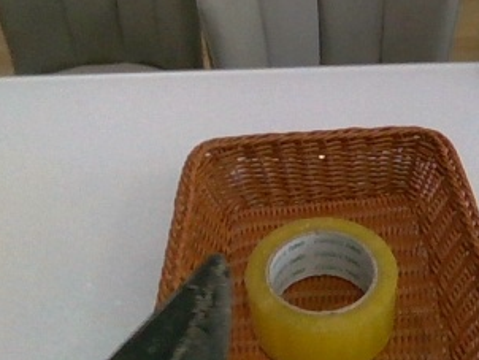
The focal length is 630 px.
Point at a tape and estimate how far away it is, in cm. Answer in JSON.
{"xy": [338, 341], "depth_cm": 42.7}
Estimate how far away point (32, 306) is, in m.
0.53
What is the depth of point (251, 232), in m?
0.57
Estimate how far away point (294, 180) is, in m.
0.60
